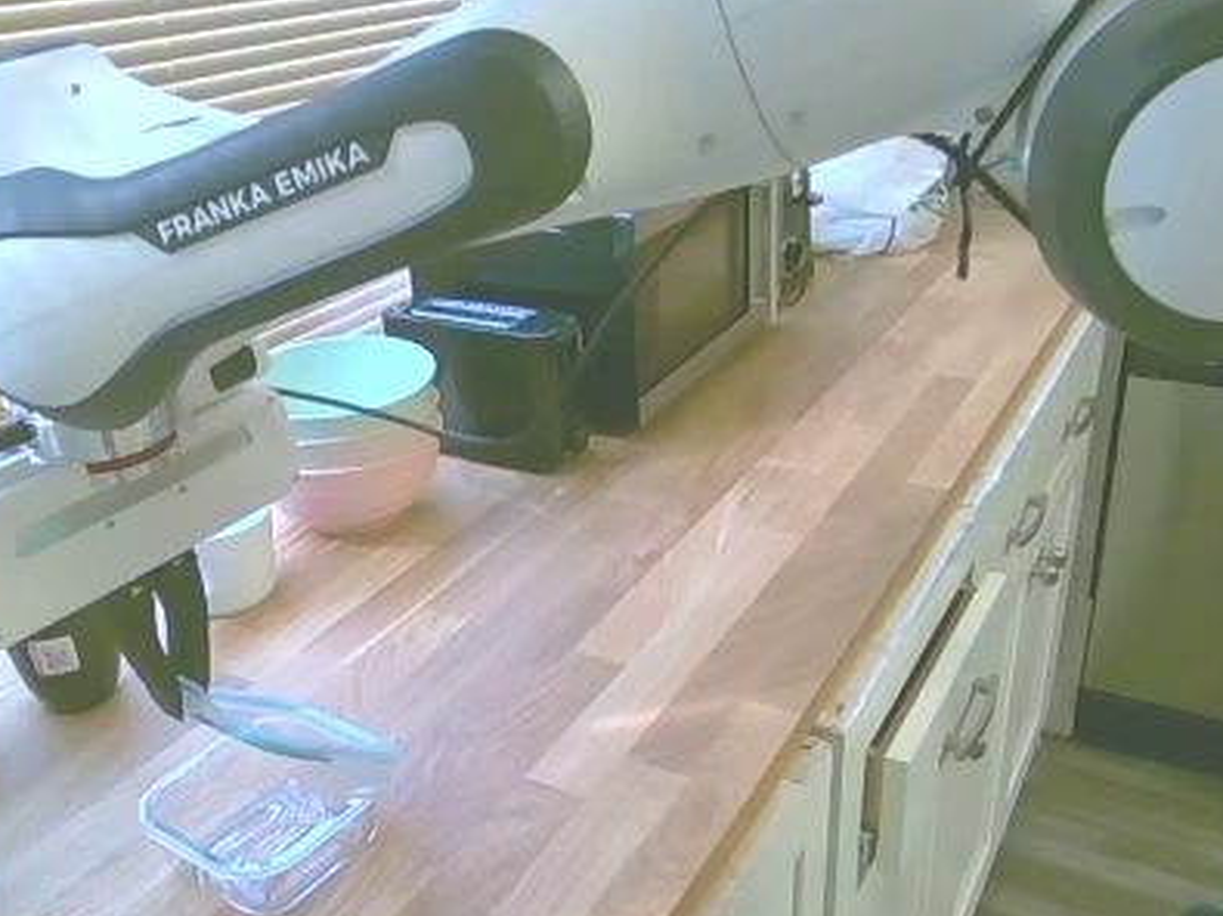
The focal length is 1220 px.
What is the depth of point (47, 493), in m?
0.579
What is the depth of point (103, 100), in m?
0.512
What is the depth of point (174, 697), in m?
0.677
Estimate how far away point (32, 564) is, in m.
0.582
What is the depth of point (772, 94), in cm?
38.5
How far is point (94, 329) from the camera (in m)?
0.428
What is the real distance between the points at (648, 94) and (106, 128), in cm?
25.4
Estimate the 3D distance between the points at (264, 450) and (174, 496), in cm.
6.0
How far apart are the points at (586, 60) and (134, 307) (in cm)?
17.7
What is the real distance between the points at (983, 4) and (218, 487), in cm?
45.1
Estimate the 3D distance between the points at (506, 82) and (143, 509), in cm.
34.4
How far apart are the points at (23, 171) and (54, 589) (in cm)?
20.0
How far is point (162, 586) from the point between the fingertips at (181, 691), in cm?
7.2
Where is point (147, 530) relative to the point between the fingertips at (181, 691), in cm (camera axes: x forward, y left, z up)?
-6.5, -0.3, 9.3
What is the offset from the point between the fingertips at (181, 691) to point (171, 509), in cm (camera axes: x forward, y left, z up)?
-5.6, -1.3, 10.4
